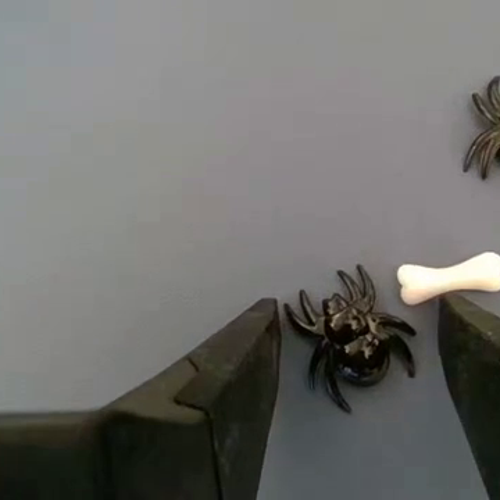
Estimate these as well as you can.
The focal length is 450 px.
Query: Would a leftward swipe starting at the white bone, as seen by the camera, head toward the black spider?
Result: yes
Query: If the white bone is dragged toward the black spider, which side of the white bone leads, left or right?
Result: left
